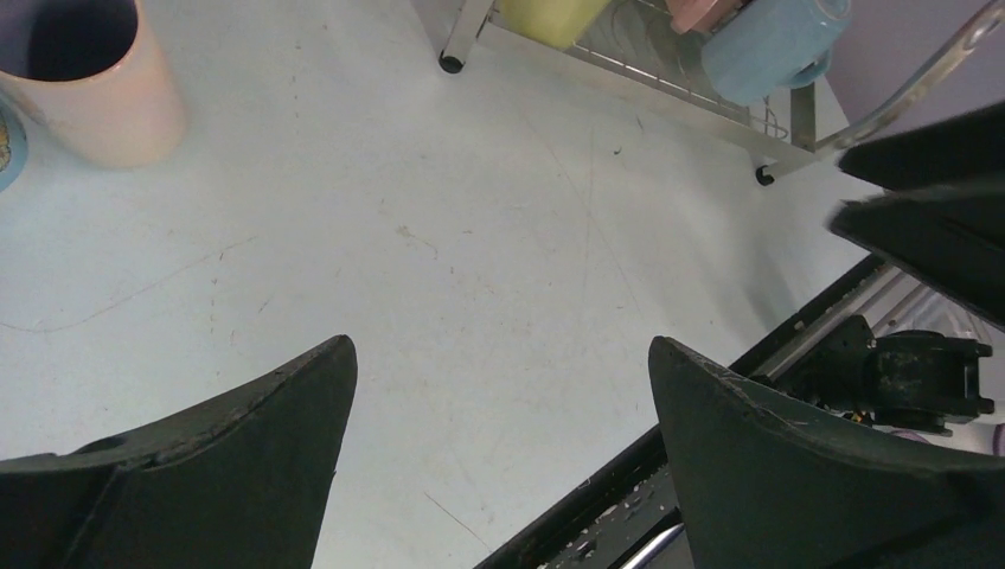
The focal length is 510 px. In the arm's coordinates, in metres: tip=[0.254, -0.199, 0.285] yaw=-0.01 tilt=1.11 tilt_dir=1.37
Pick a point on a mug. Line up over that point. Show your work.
Mug: at (109, 83)
Spot straight below the gripper: (380, 374)
Offset right in the picture ≈ -0.164 m
Offset up in the picture ≈ 0.149 m
Picture right, in the arm's axes = (cos(yaw), sin(yaw)) = (cos(-0.01), sin(-0.01)) = (1.000, -0.010)
Picture up, in the arm's axes = (-sin(yaw), cos(yaw)) = (0.010, 1.000)
Move = offset right × picture right + offset up × picture up = -0.164 × (1.000, -0.010) + 0.149 × (0.010, 1.000) = (-0.163, 0.151) m
Goal = tip + move = (0.254, -0.199) + (-0.163, 0.151) = (0.091, -0.048) m
Distance to move = √((-0.163)² + 0.151²) = 0.222 m
Lined up already (within 0.02 m)? 0.222 ≥ 0.02, so no
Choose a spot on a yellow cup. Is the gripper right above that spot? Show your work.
Yellow cup: at (552, 23)
Spot straight below the gripper: (380, 374)
Offset right in the picture ≈ 0.114 m
Offset up in the picture ≈ 0.279 m
Picture right, in the arm's axes = (cos(yaw), sin(yaw)) = (cos(-0.01), sin(-0.01)) = (1.000, -0.010)
Picture up, in the arm's axes = (-sin(yaw), cos(yaw)) = (0.010, 1.000)
Move = offset right × picture right + offset up × picture up = 0.114 × (1.000, -0.010) + 0.279 × (0.010, 1.000) = (0.117, 0.278) m
Goal = tip + move = (0.254, -0.199) + (0.117, 0.278) = (0.371, 0.079) m
Distance to move = √(0.117² + 0.278²) = 0.302 m
Lined up (within 0.02 m)? 0.302 ≥ 0.02, so no
